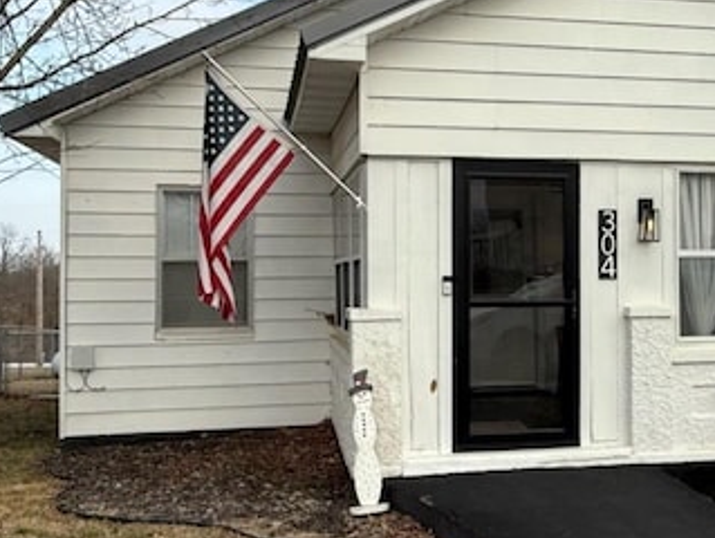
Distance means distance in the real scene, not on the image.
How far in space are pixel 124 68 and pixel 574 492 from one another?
5997 millimetres

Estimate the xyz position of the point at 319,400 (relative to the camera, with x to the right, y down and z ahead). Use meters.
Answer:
(-0.36, 1.30, 10.10)

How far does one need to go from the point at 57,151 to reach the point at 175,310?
2031 mm

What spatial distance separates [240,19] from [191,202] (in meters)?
1.86

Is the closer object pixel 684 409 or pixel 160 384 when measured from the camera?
pixel 684 409

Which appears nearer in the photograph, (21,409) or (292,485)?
(292,485)

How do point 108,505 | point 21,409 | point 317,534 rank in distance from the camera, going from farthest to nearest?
point 21,409 > point 108,505 > point 317,534

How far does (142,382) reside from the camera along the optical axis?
982cm

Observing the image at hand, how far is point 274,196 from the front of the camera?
10.0m

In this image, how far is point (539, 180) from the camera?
21.5ft

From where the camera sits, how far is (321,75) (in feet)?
22.8

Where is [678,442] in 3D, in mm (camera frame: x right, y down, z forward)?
(2150, 1172, 6527)

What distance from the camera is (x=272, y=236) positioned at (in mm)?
9967

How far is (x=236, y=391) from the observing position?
9.92 meters

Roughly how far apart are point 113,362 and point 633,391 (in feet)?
17.2

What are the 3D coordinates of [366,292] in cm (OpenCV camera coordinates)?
(7, 15, 650)

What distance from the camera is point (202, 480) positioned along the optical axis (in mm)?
7845

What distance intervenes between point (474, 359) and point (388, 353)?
721 millimetres

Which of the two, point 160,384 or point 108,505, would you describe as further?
point 160,384

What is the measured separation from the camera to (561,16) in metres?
6.51

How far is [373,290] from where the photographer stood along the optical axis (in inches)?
254

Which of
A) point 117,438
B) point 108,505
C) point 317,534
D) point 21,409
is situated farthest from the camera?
point 21,409

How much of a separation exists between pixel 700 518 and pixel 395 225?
8.46 feet
